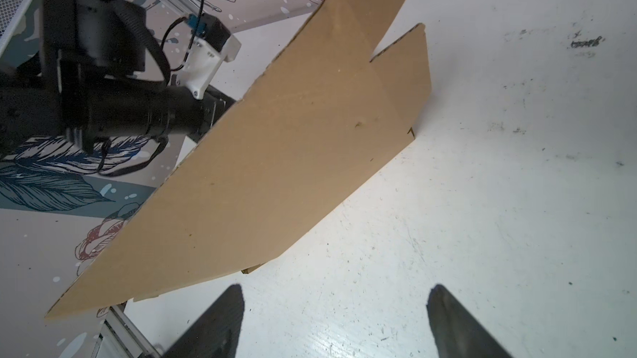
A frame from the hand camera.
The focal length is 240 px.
- estimated depth of the cardboard near x=319, y=123: 20.3 centimeters
- tool-frame planar TCP move to the cardboard near x=319, y=123: left 1.5 centimeters; up 2.2 centimeters
